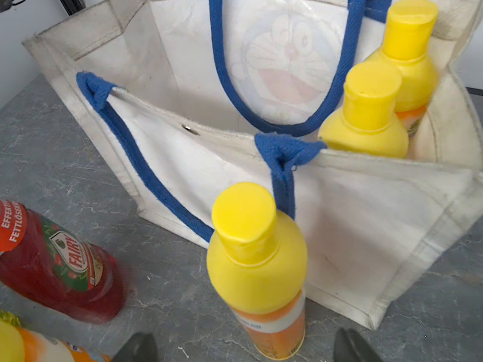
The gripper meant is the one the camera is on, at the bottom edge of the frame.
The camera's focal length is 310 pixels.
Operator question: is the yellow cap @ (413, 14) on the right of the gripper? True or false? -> True.
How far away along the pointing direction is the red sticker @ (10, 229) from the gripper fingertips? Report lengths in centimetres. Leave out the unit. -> 13.1
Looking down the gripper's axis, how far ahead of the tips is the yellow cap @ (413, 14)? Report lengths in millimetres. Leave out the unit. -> 142
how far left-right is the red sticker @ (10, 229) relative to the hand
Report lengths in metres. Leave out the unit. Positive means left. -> 0.184
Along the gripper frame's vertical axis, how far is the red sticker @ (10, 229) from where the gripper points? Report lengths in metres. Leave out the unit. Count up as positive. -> -0.058
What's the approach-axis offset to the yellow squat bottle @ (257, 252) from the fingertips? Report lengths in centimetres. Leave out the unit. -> 4.0
